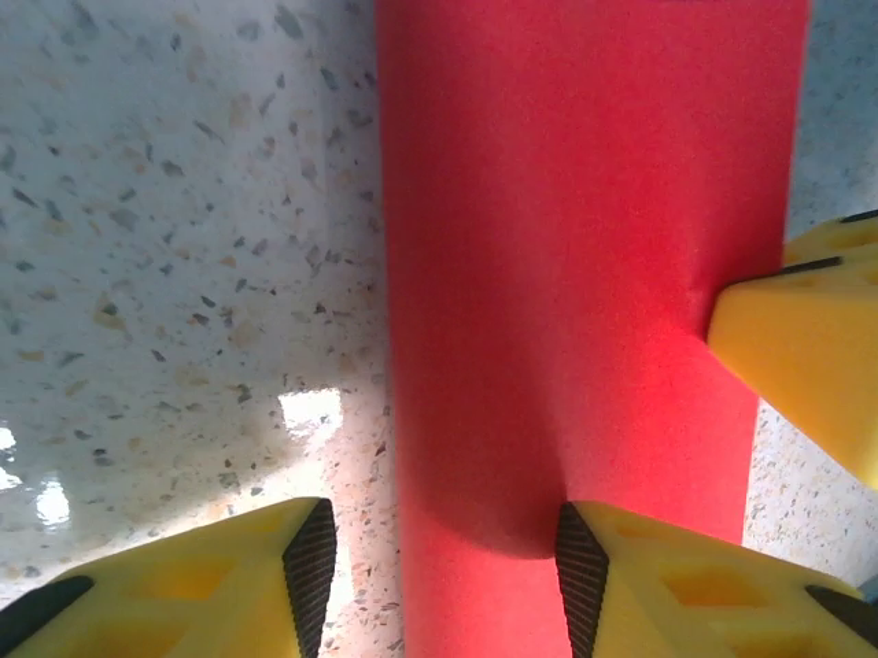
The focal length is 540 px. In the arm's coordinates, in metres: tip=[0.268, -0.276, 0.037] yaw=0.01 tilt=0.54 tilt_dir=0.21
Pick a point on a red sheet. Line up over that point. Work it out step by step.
Red sheet: at (586, 151)
Spot straight below the gripper: (414, 485)
Gap right in the picture: about 0.031 m
Gap up in the picture: about 0.061 m
Picture right, in the arm's axes = (cos(yaw), sin(yaw)) = (cos(0.01), sin(0.01)) = (1.000, 0.010)
Picture up, in the arm's axes = (-sin(yaw), cos(yaw)) = (-0.010, 1.000)
Move = gap right * picture right + gap up * picture up = 0.031 * (1.000, 0.010) + 0.061 * (-0.010, 1.000) = (0.030, 0.061) m
Goal = tip + move = (0.268, -0.276) + (0.030, 0.061) = (0.298, -0.215) m
Distance to move = sqrt(0.030^2 + 0.061^2) = 0.068 m
Lined up before the move (within 0.02 m)? 0.068 >= 0.02, so no
